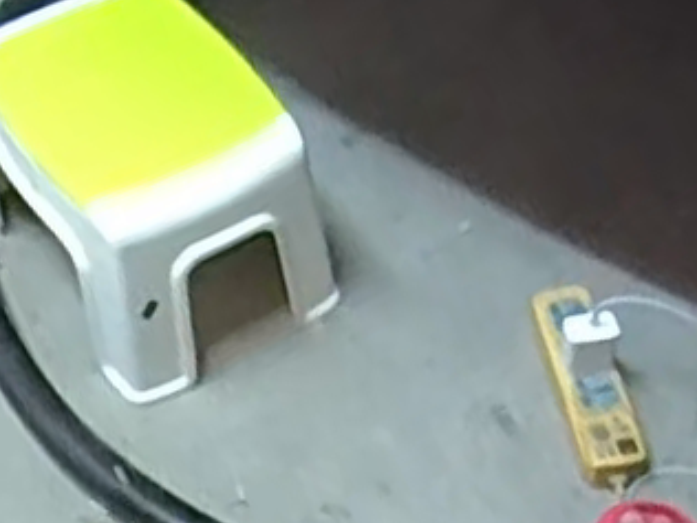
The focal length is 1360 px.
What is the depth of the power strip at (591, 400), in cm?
118.1
